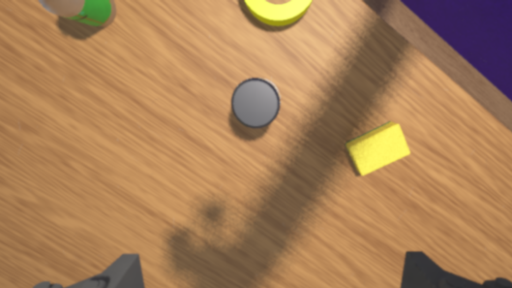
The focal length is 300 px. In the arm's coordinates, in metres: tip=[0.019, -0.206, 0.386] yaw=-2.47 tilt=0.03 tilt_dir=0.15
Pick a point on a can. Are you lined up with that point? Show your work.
Can: pixel (256, 102)
Where the gripper would land: (277, 124)
Gap right in the picture ~ -0.027 m
Gap up in the picture ~ 0.046 m
Picture right, in the arm's axes = (cos(yaw), sin(yaw)) = (cos(-2.47), sin(-2.47)) = (-0.783, -0.622)
Picture up, in the arm's axes = (-sin(yaw), cos(yaw)) = (0.622, -0.783)
Move = gap right * picture right + gap up * picture up = -0.027 * (-0.783, -0.622) + 0.046 * (0.622, -0.783) = (0.050, -0.019) m
Target = tip + move = (0.019, -0.206) + (0.050, -0.019) = (0.069, -0.225) m
Length of the move = sqrt(0.050**2 + (-0.019)**2) = 0.053 m
Lined up (within 0.02 m)? 0.053 >= 0.02, so no
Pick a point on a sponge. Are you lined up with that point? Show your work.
Sponge: pixel (377, 147)
Where the gripper would land: (277, 124)
Gap right in the picture ~ 0.165 m
Gap up in the picture ~ -0.034 m
Picture right, in the arm's axes = (cos(yaw), sin(yaw)) = (cos(-2.47), sin(-2.47)) = (-0.783, -0.622)
Picture up, in the arm's axes = (-sin(yaw), cos(yaw)) = (0.622, -0.783)
Move = gap right * picture right + gap up * picture up = 0.165 * (-0.783, -0.622) + (-0.034) * (0.622, -0.783) = (-0.150, -0.076) m
Target = tip + move = (0.019, -0.206) + (-0.150, -0.076) = (-0.131, -0.282) m
Length of the move = sqrt((-0.150)**2 + (-0.076)**2) = 0.168 m
Lined up (within 0.02 m)? 0.168 >= 0.02, so no
